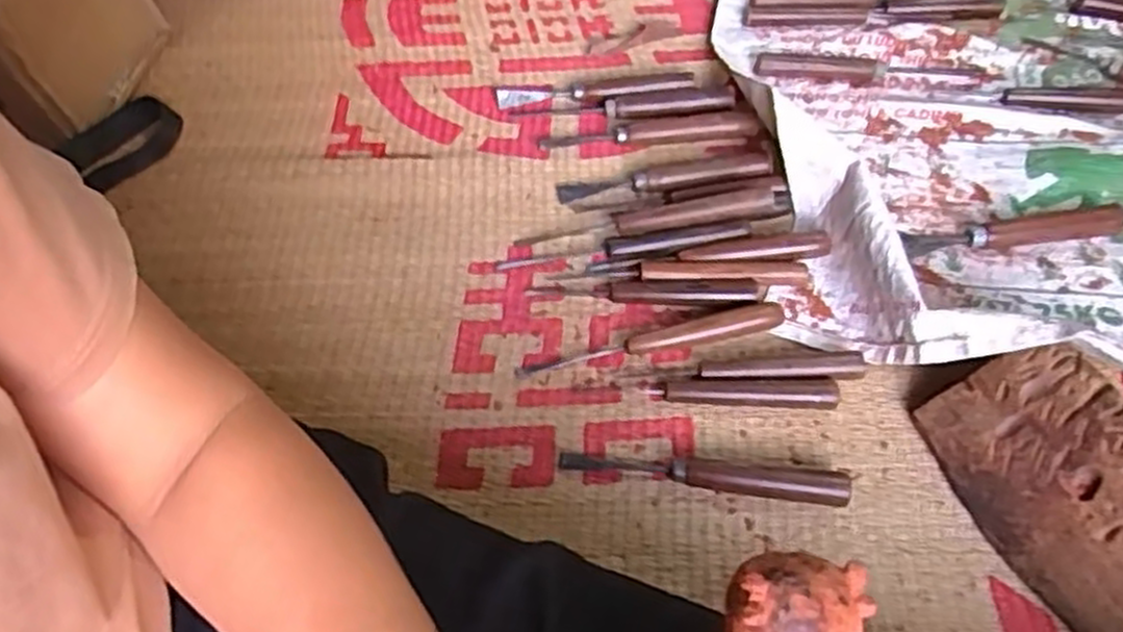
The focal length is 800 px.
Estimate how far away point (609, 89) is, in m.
0.697
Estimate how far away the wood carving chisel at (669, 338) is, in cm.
55.9
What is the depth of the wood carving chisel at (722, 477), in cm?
50.5
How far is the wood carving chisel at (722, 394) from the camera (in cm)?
53.5
